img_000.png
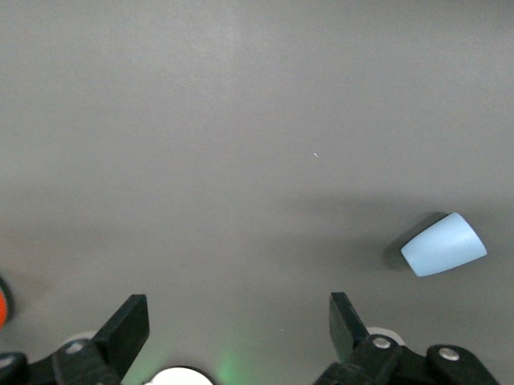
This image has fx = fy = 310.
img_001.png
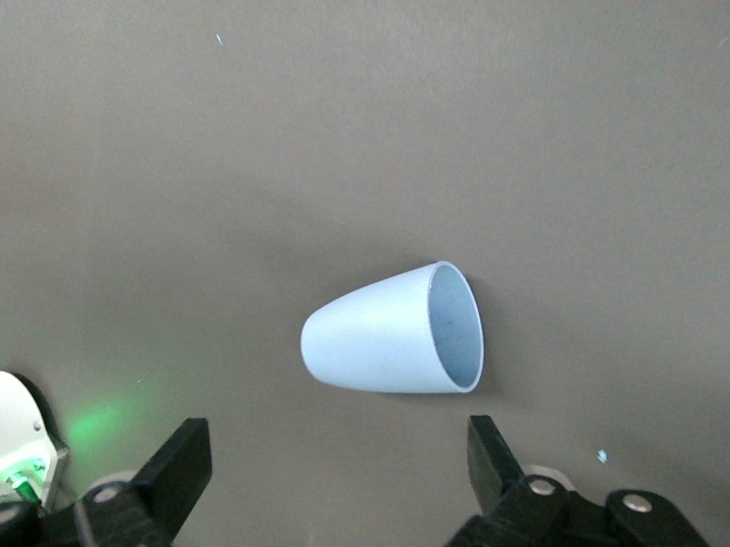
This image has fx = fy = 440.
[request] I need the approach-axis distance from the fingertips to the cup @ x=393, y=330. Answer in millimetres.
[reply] 78
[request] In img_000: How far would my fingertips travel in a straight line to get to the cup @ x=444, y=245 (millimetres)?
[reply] 443
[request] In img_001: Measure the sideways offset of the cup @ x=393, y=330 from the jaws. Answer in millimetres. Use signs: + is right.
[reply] +24
